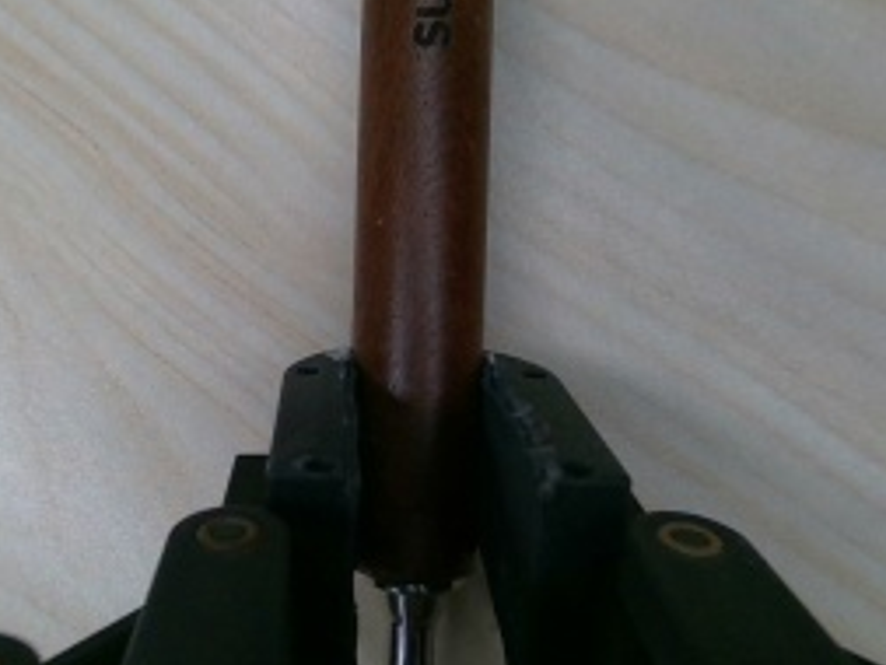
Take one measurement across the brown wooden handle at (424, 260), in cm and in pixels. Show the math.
Actual span: about 1.4 cm
Edges: (359, 258), (485, 262)
Span in pixels = sqrt((485 - 359)^2 + (262 - 258)^2) = 126 px
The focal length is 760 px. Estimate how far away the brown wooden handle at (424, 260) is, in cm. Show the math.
Distance = focal length * actual span / span in pixels = 760 * 1.4 / 126 = 8.4 cm
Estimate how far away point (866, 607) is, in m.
0.107
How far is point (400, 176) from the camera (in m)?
0.083
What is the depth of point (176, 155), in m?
0.118
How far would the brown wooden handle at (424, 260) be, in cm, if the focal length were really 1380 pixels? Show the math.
Distance = focal length * actual span / span in pixels = 1380 * 1.4 / 126 = 15.3 cm
